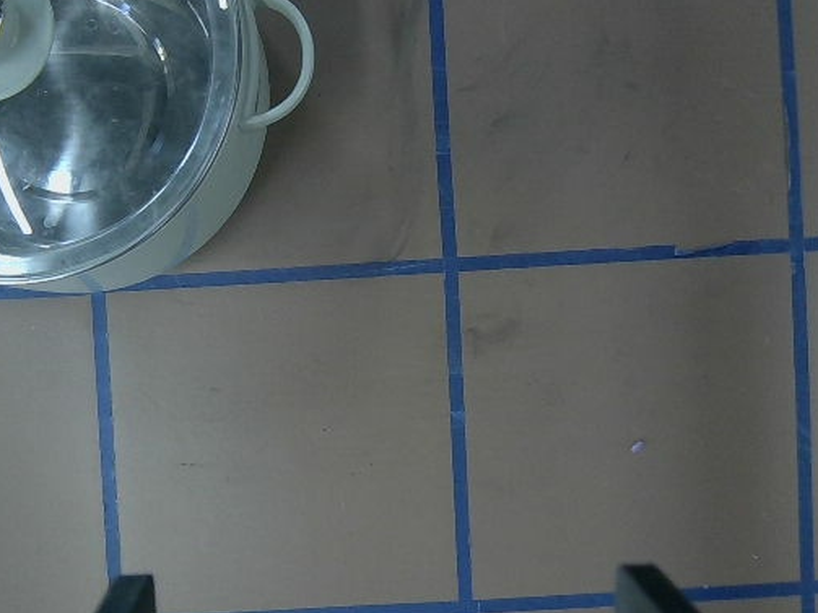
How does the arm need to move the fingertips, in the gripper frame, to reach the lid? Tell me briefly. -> Approximately 188 millimeters left, 104 millimeters up and 305 millimeters forward.
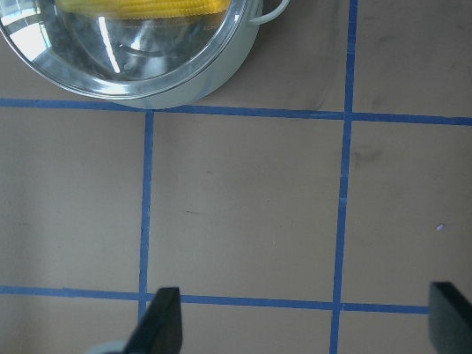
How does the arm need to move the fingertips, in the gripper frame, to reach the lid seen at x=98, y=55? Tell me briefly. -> Approximately 196 millimeters left, 125 millimeters up and 283 millimeters forward.
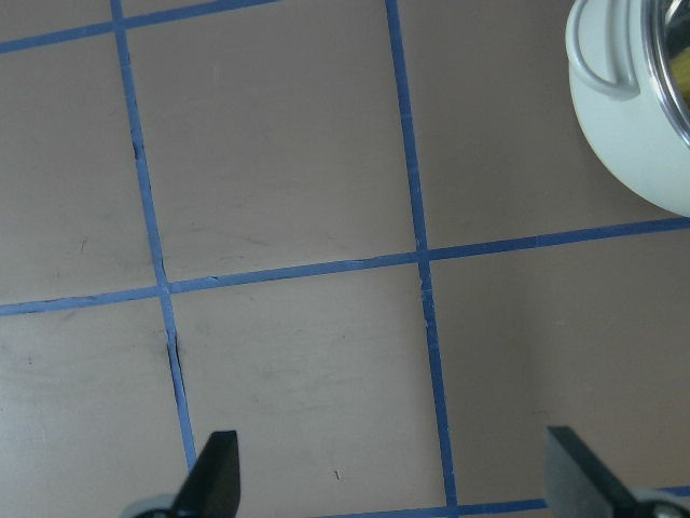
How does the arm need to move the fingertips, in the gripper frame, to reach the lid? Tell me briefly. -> Approximately 164 millimeters right, 162 millimeters up and 132 millimeters forward.
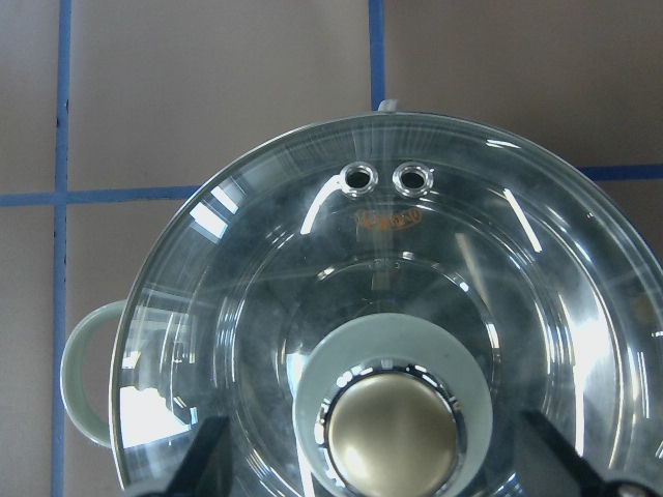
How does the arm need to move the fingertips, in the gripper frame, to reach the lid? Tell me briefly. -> Approximately 1 millimeter left, 33 millimeters up and 8 millimeters forward.
